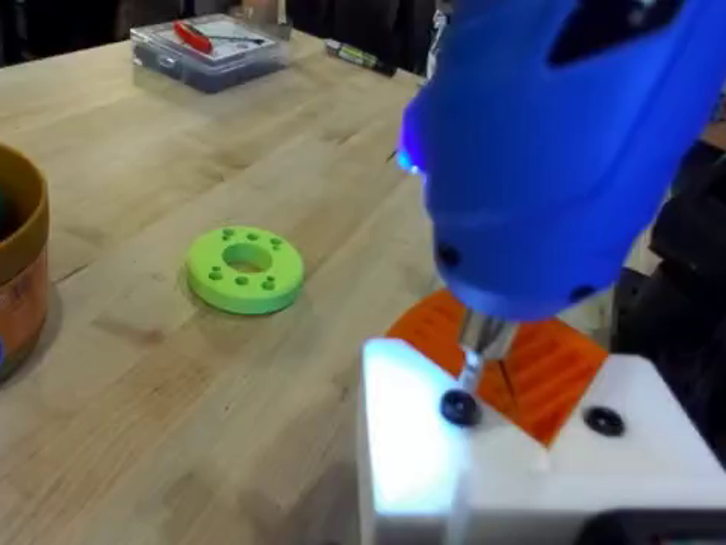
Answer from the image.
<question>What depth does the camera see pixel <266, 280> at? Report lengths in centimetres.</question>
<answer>40.2 centimetres</answer>
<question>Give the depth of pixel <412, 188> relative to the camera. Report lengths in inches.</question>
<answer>24.6 inches</answer>
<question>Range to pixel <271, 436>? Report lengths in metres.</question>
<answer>0.322 metres</answer>
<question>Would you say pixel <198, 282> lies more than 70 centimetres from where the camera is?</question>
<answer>nope</answer>
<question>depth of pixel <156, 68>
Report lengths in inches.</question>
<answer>28.0 inches</answer>
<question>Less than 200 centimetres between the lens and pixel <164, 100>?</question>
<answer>yep</answer>
